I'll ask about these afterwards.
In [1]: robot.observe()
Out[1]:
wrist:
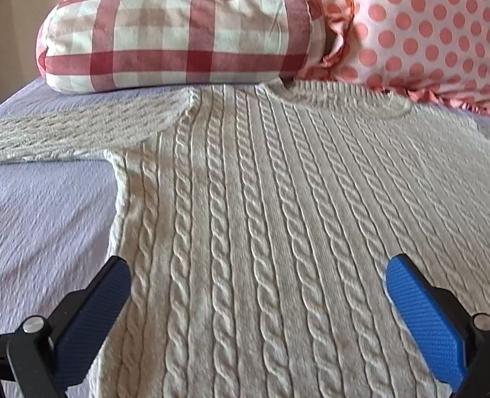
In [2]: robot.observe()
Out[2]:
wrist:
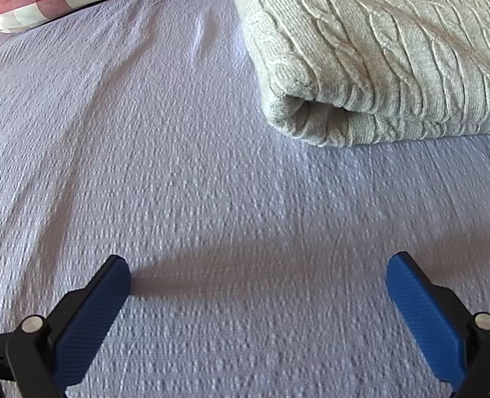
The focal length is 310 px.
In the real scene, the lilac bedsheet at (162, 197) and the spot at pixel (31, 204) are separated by seven centimetres, point to point.
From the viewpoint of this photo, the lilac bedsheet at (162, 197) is thirteen centimetres away.
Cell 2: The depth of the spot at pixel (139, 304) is eleven centimetres.
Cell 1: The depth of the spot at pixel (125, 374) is twelve centimetres.
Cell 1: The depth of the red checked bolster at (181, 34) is thirty-three centimetres.
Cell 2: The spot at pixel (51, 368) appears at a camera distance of six centimetres.
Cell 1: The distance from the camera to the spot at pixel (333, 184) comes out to twenty-four centimetres.
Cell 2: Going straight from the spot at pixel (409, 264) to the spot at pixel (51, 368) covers twelve centimetres.
